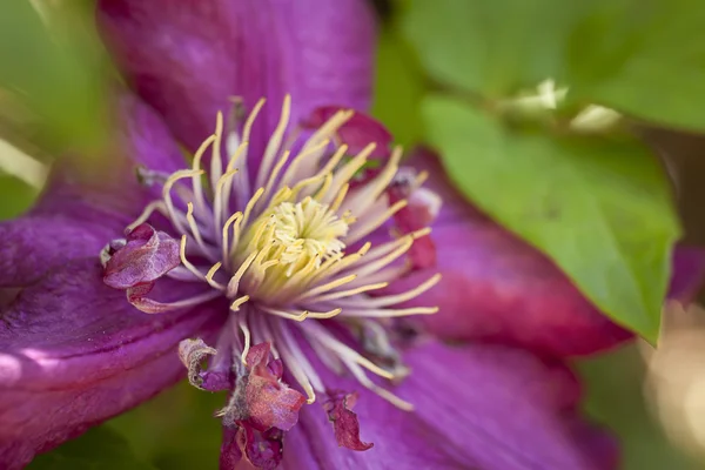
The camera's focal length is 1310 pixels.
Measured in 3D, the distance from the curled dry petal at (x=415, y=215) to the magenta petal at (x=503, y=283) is 2.4 centimetres.
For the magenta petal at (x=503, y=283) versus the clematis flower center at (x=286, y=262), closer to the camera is the clematis flower center.
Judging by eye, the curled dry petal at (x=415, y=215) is 17.8 centimetres from the camera.
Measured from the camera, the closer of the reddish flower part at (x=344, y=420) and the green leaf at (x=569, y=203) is the reddish flower part.
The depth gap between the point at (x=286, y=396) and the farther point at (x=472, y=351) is 4.4 centimetres.
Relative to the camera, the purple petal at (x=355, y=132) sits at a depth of 17.3 centimetres.
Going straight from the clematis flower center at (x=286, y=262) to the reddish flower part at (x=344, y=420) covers 2.2 centimetres.
